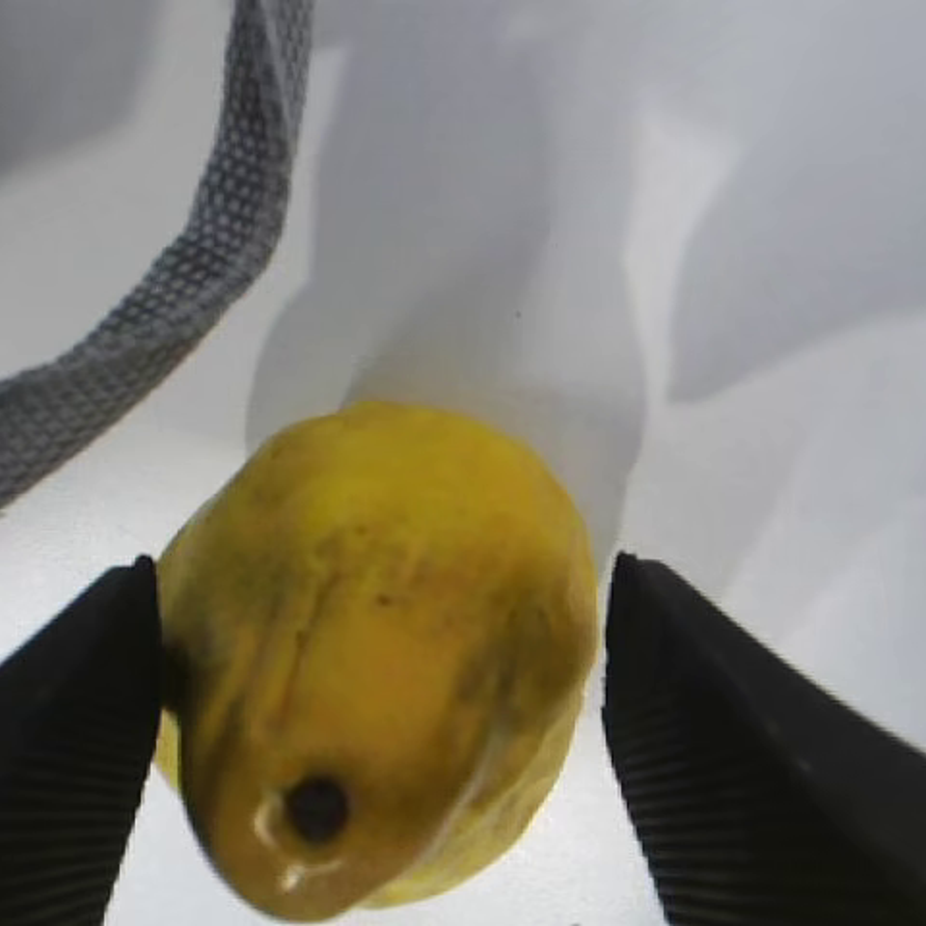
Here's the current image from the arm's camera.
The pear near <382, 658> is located 16 millimetres from the end effector's fingertips.
